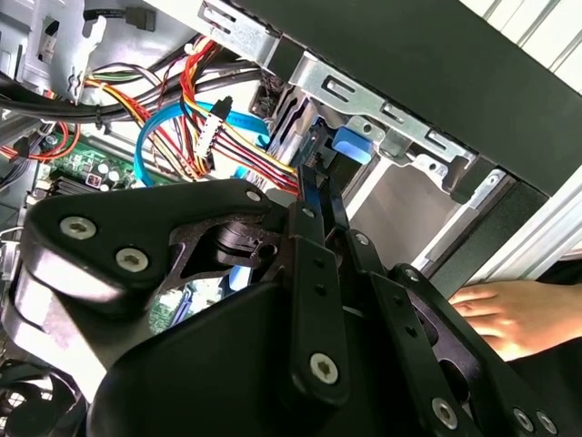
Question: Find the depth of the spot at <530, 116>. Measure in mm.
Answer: 135 mm from the camera.

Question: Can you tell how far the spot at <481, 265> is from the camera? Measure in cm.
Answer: Looks like 17.0 cm.

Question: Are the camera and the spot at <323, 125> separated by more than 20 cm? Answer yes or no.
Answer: no

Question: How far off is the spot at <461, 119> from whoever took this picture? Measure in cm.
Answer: Roughly 13.4 cm from the viewpoint.

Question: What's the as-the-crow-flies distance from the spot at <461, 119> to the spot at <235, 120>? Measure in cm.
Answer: Approximately 10.8 cm.

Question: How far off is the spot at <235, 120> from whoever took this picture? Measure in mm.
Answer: The camera is 187 mm from the spot at <235, 120>.

